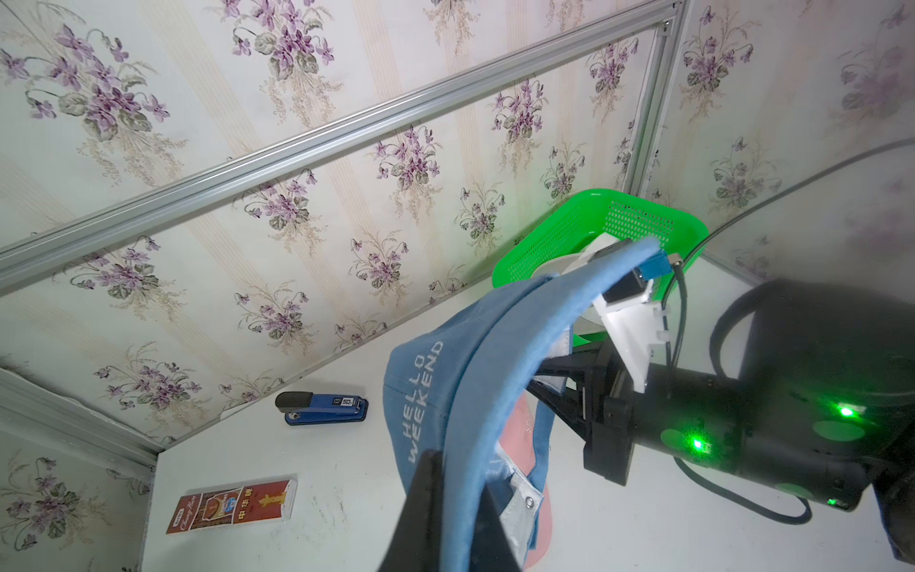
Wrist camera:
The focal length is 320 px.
Operator: For the quickest grab of the blue stapler, should the gripper parked at the left or right edge of the picture be used?
Robot: Left
Operator: If y coordinates were measured upward from the bottom edge of the photo, which of the red packet at <249, 503> or the blue stapler would have the smaller y?
Robot: The red packet
Operator: Ranked by vertical place in the image, with rank 1 nearest the top edge, which of the blue stapler or the red packet at <249, 503> has the lower-numbered rank?
Robot: The blue stapler
Operator: Suppose a robot must pull the blue stapler, not push it, so it lines up with the image centre. Which side of the blue stapler should the gripper hold, left or right?
Robot: Right
Operator: If a pan meant to centre the red packet at <249, 503> went the right way but far too far, which edge of the view would the red packet at <249, 503> drift toward, left or right?
Robot: Right
